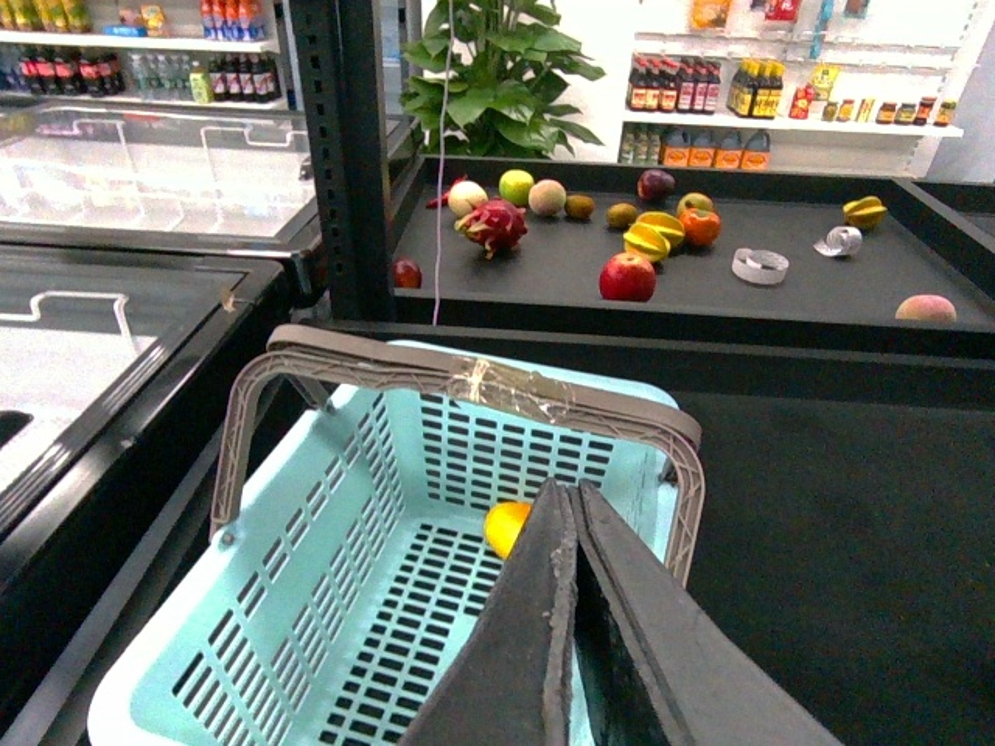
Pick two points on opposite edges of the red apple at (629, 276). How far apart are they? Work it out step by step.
Physical size ≈ 9.1 cm
Edges: (601, 274), (655, 278)
Apparent size = √((655 - 601)² + (278 - 274)²) = 54 px
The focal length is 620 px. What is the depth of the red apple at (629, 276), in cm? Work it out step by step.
Distance from the camera = focal length · physical size / apparent size = 620 · 9.1 / 54 = 104.5 cm
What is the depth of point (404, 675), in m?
0.51
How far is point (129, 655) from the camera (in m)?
0.33
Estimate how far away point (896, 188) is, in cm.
148.5
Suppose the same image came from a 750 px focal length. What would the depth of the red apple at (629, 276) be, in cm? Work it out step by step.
Distance from the camera = focal length · physical size / apparent size = 750 · 9.1 / 54 = 126.4 cm
